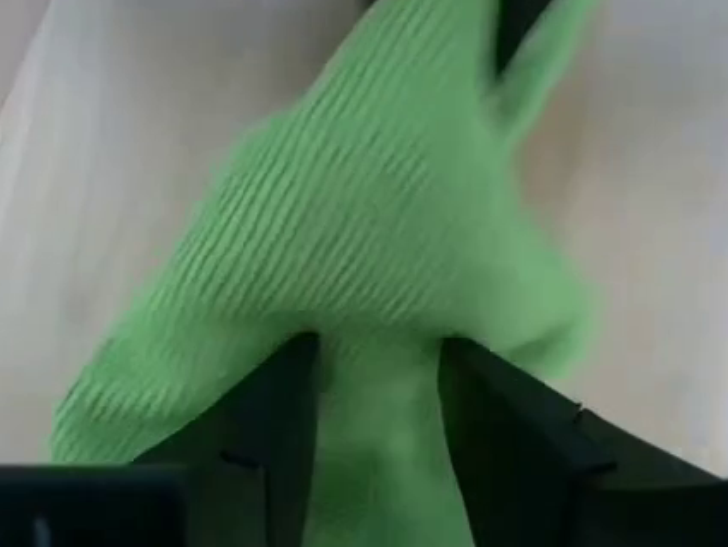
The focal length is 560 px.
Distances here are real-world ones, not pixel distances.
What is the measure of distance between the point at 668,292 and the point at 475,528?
88 millimetres

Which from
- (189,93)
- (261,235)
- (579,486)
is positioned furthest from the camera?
(189,93)

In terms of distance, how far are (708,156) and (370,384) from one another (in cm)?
11.1

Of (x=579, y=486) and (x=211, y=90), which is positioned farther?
(x=211, y=90)

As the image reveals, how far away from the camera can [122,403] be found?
107 millimetres

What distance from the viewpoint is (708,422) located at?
0.139 metres

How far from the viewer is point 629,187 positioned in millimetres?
148

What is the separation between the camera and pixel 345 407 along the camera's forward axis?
12.0 cm

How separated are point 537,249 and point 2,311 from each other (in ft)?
0.401

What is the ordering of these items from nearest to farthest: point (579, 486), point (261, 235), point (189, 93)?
point (579, 486) < point (261, 235) < point (189, 93)

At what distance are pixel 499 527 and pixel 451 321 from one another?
50 millimetres

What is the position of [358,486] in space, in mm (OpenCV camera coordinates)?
(-1, 46, 120)

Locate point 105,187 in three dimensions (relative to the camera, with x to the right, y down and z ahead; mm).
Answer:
(-60, -20, 123)

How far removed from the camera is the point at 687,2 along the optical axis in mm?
162

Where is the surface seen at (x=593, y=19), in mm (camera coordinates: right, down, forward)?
(63, -70, 156)

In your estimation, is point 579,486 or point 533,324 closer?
point 579,486

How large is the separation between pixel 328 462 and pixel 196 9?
113 millimetres

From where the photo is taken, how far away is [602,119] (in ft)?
0.492

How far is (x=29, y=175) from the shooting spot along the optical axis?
121 mm

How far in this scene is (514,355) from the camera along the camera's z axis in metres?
0.130

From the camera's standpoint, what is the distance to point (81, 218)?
12.1 centimetres

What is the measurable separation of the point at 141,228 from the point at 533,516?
0.322 feet

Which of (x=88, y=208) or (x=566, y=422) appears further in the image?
(x=88, y=208)
